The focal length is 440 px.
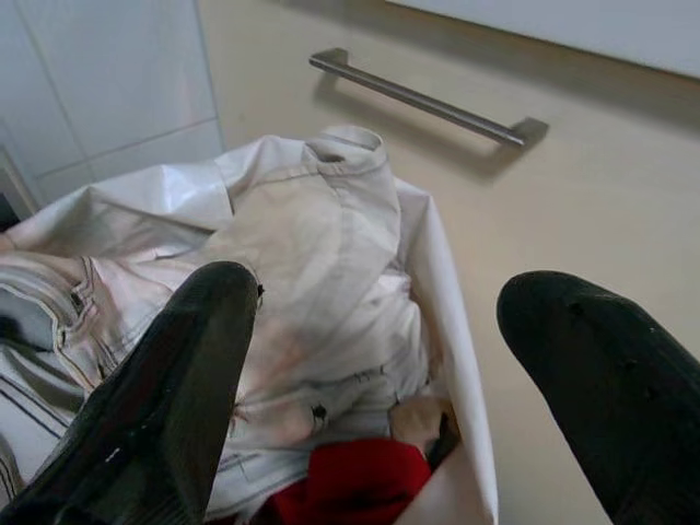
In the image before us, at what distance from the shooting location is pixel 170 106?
0.514 m

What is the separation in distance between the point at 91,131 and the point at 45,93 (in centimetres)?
5.3

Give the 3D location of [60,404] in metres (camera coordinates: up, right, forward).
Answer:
(-0.081, -0.161, 0.246)

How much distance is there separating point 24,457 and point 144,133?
38.6 centimetres

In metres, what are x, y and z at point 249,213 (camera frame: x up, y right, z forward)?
(0.037, -0.083, 0.367)

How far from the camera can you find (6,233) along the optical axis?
0.975 feet

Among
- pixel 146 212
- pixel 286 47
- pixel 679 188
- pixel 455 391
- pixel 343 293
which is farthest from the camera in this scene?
pixel 286 47

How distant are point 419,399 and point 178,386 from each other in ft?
0.807

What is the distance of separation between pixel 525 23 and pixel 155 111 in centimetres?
42.6

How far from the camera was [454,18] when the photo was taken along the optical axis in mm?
258

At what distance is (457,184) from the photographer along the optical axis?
0.310 meters

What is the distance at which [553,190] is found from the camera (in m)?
0.260

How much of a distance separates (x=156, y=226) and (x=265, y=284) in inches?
4.31

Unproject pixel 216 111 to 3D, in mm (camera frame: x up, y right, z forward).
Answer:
(184, -168, 551)

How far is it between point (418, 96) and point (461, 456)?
0.719 feet

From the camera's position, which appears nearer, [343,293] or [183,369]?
[183,369]

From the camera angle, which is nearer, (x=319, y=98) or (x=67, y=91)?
(x=319, y=98)

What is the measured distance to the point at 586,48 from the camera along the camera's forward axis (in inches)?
8.00

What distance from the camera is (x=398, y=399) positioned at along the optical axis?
0.293 m

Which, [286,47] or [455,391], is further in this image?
[286,47]

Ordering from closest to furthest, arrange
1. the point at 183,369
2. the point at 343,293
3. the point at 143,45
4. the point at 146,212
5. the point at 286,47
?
the point at 183,369 → the point at 343,293 → the point at 146,212 → the point at 286,47 → the point at 143,45

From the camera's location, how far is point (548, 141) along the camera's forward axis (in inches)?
9.81

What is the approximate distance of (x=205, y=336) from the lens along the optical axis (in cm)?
7.1
